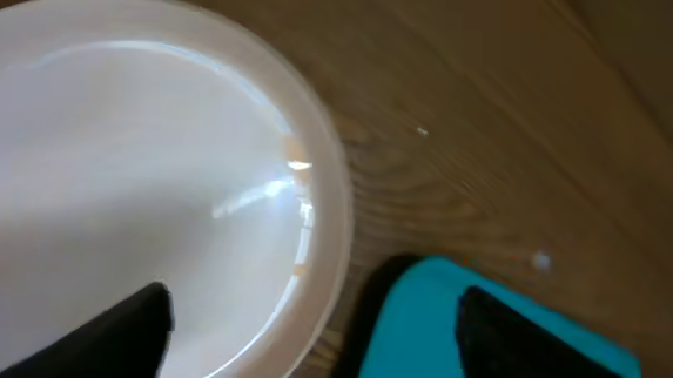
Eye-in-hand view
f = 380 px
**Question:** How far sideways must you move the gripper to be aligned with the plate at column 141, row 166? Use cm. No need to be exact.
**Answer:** Should be 8 cm to the left.

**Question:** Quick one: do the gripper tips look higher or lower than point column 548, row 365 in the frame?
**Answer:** The gripper tips are higher in the frame.

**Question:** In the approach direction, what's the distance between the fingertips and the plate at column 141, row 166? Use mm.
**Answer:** Roughly 84 mm ahead of the tips.

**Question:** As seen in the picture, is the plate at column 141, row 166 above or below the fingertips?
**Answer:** In the picture, the plate at column 141, row 166 is above the fingertips.

